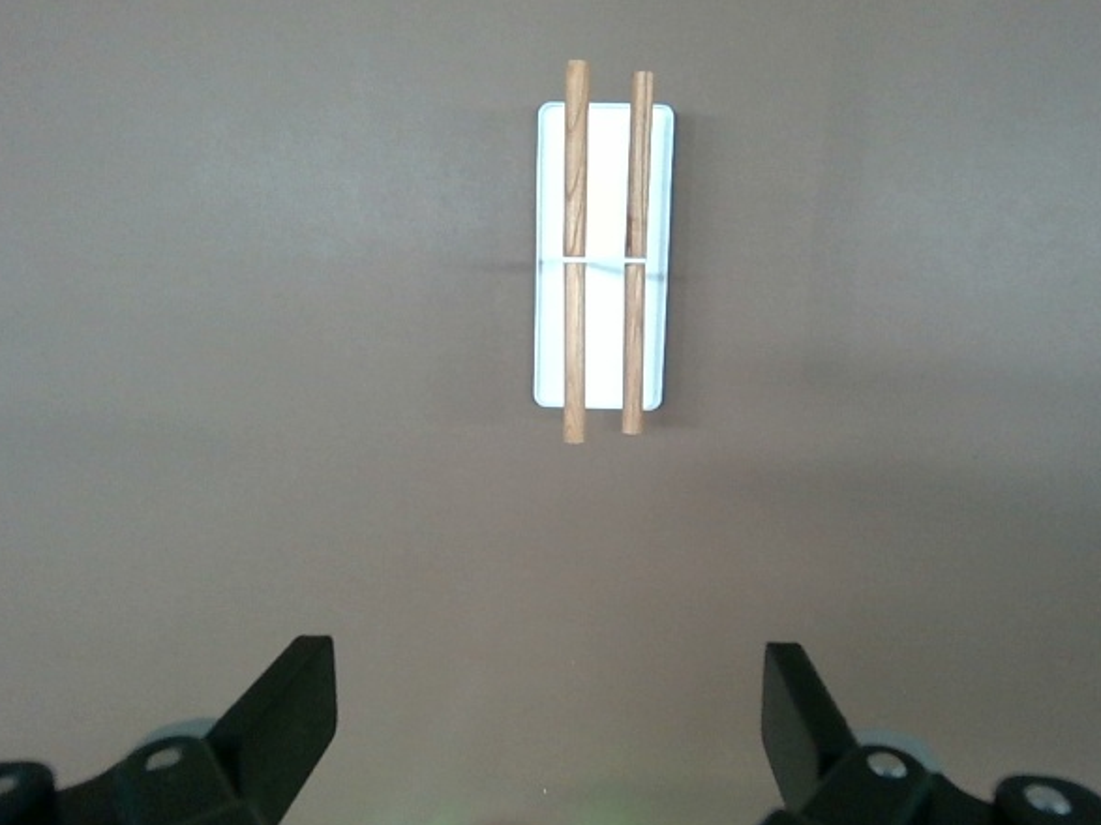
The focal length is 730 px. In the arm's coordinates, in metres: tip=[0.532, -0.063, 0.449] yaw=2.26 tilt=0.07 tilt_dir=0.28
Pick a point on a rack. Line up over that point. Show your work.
Rack: pixel (606, 327)
Where the gripper would land: (599, 405)
Error right in the picture ≈ 0.007 m
Error up in the picture ≈ 0.063 m
Picture right, in the arm's axes = (cos(yaw), sin(yaw)) = (cos(2.26), sin(2.26)) = (-0.636, 0.772)
Picture up, in the arm's axes = (-sin(yaw), cos(yaw)) = (-0.772, -0.636)
Move = error right × picture right + error up × picture up = 0.007 × (-0.636, 0.772) + 0.063 × (-0.772, -0.636) = (-0.053, -0.035) m
Goal = tip + move = (0.532, -0.063) + (-0.053, -0.035) = (0.479, -0.098) m
Distance to move = √((-0.053)² + (-0.035)²) = 0.064 m
Lined up already (within 0.02 m)? 0.064 ≥ 0.02, so no
